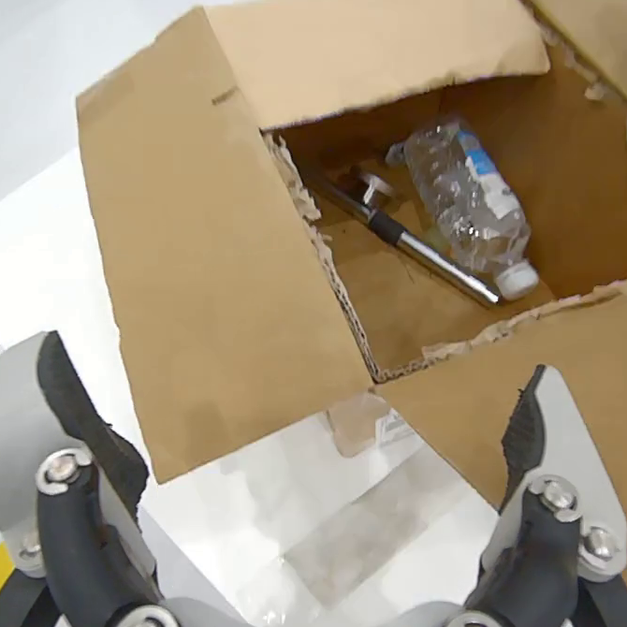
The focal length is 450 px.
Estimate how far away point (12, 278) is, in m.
0.405
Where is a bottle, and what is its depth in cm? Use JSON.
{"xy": [474, 210], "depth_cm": 39.0}
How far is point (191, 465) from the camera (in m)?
0.216
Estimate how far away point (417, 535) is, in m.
0.308
